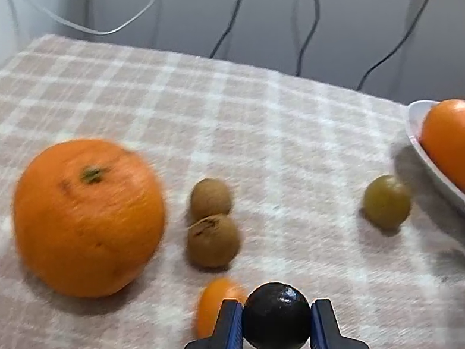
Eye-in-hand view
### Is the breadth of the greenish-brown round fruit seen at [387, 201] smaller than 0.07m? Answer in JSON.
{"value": true}

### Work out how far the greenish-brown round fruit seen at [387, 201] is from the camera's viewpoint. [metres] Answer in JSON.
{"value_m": 0.220}

